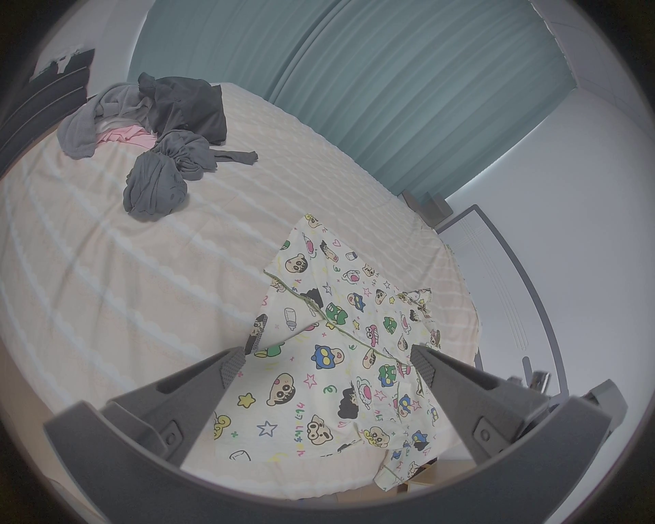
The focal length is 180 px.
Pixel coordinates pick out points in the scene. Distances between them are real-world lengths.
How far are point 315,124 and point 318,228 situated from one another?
1184mm

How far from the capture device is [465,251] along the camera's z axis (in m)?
1.10

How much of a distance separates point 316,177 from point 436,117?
1224 mm

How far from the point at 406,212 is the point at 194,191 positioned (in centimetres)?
118.8

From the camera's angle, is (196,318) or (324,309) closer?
(196,318)

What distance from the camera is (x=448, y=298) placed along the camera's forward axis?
2.235 feet

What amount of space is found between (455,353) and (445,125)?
155.1cm

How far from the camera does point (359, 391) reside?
27.6 cm

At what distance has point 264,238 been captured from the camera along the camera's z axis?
0.34 m

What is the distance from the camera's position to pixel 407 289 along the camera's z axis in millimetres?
577

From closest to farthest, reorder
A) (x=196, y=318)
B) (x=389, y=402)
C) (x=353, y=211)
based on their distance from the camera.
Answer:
(x=196, y=318) → (x=389, y=402) → (x=353, y=211)

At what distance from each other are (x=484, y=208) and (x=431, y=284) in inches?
40.37

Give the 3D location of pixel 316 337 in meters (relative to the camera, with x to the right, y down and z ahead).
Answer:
(-0.018, 0.126, 0.279)

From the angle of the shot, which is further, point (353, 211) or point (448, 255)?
point (448, 255)

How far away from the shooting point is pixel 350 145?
1241 millimetres

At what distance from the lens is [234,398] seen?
0.17m

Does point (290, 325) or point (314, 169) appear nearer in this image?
point (290, 325)

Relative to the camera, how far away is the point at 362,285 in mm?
435

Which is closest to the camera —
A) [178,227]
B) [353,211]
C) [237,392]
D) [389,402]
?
[237,392]

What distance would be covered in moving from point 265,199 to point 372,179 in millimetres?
895

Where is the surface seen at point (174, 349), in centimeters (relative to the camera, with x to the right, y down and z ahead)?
(-19.0, 11.0, 16.3)

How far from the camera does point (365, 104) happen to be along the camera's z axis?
0.99 m

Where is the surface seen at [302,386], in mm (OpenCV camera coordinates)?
(-36, 182, 223)
